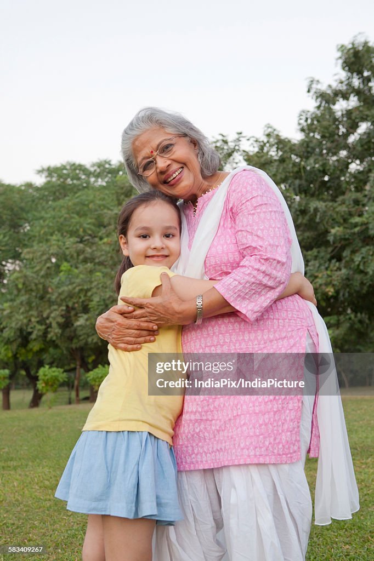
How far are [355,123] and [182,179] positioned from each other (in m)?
11.2

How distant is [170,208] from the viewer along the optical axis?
248cm

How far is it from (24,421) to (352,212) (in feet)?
26.2

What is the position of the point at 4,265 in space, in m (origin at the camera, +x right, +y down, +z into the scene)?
(-7.06, -0.58, 22.70)

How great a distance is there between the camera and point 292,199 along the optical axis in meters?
12.5

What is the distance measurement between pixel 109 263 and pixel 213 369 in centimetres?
1475

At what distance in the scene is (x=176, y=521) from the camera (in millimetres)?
2117

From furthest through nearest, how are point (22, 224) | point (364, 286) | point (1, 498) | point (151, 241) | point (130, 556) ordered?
point (22, 224), point (364, 286), point (1, 498), point (151, 241), point (130, 556)

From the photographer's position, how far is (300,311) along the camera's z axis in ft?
7.87

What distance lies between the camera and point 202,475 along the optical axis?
2273 millimetres

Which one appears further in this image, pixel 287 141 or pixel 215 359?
pixel 287 141

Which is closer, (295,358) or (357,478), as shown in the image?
(295,358)

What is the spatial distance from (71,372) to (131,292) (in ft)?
84.0

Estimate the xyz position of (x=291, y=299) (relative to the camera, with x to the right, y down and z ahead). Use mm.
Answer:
(425, 79, 2393)

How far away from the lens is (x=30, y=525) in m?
4.91

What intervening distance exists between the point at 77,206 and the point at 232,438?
20.1 m

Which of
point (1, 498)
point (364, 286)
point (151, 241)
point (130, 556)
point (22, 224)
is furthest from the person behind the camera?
point (22, 224)

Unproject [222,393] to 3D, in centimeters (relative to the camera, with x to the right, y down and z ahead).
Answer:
(14, 44, 228)

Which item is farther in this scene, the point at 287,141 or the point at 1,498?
the point at 287,141

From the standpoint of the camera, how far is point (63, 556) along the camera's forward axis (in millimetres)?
4137

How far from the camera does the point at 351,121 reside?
12664 mm

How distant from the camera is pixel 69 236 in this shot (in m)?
21.0

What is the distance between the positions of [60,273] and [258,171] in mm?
16146
